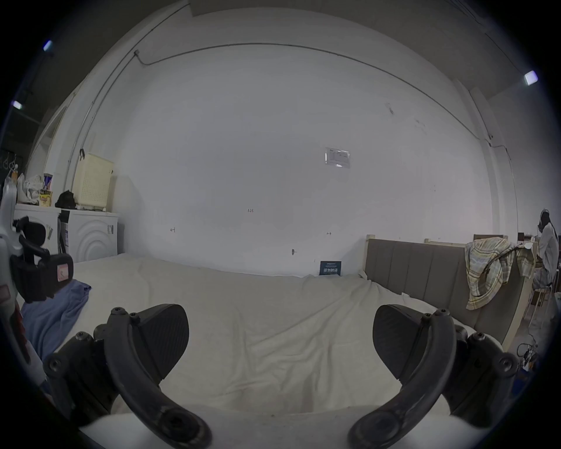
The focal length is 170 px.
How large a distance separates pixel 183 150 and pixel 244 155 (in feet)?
1.89

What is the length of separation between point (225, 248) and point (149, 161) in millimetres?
1126

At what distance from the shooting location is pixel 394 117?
4.432 ft

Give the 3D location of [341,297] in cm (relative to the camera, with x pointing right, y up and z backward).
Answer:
(30.7, -36.4, -74.4)

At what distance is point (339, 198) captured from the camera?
1.27m

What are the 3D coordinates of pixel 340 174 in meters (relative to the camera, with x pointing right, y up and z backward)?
(0.500, 0.413, -1.277)

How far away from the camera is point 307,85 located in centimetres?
129.0

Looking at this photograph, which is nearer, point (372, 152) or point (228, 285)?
point (228, 285)

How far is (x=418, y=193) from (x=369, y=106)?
1.07 m

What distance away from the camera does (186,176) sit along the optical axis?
119.6 cm

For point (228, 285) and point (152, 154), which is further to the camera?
point (152, 154)

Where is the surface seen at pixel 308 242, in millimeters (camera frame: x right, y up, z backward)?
(217, -131, -1243)

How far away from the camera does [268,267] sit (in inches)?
47.81

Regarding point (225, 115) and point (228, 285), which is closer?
point (228, 285)

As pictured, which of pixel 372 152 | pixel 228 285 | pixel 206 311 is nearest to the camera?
pixel 206 311

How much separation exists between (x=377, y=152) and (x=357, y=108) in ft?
1.72

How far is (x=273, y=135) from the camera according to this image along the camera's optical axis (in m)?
1.25

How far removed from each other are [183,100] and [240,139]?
0.89 metres

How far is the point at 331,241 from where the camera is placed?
1254 millimetres

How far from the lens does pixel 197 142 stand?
120.7cm

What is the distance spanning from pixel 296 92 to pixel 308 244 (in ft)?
4.71

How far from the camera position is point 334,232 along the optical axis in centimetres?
125.8

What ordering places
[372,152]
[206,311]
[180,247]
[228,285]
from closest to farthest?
[206,311]
[228,285]
[180,247]
[372,152]
